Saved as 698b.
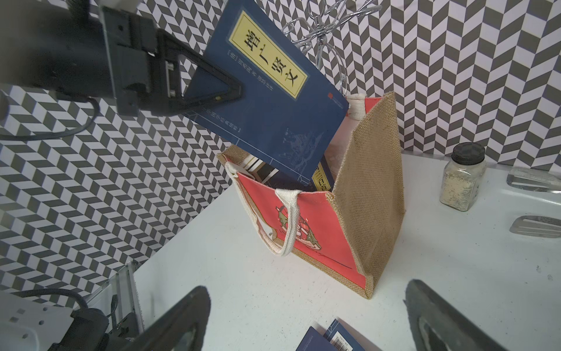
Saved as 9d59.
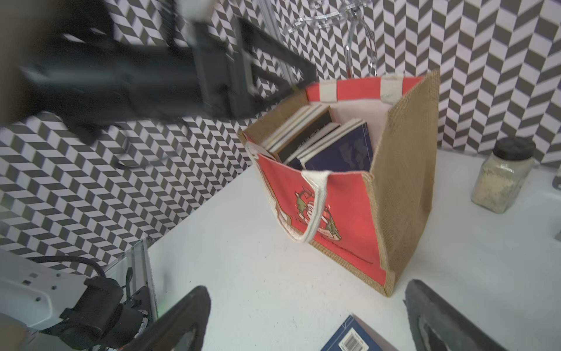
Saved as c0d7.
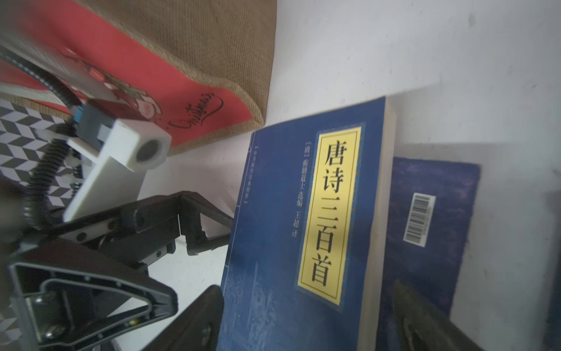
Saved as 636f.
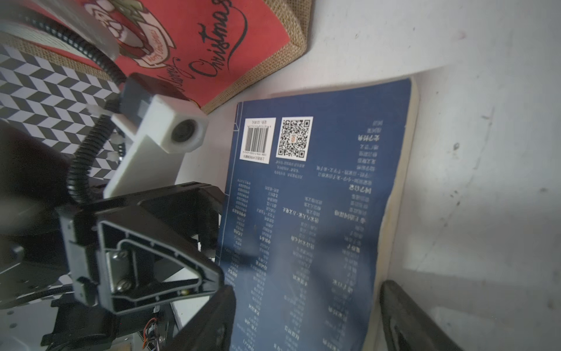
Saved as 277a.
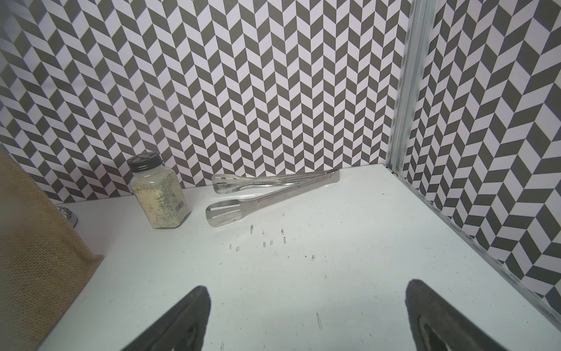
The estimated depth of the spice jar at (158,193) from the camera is 31.9 centimetres.
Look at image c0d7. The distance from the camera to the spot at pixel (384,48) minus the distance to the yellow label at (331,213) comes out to 4.5 centimetres.
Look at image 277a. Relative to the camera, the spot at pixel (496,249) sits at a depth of 30.8 centimetres.
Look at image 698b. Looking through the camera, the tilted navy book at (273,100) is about 24.6 centimetres away.
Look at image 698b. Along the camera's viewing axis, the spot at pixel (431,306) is 7.2 centimetres out.
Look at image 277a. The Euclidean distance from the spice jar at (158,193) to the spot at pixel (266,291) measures 23.0 centimetres.
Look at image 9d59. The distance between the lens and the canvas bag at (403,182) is 23.2 centimetres.
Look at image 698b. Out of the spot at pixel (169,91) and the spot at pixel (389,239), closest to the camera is the spot at pixel (169,91).
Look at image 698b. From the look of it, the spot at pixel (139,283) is 53.3 centimetres from the camera.
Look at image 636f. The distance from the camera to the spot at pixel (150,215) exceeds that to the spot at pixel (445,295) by 5.6 centimetres.
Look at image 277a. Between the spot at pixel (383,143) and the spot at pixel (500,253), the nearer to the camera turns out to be the spot at pixel (500,253).
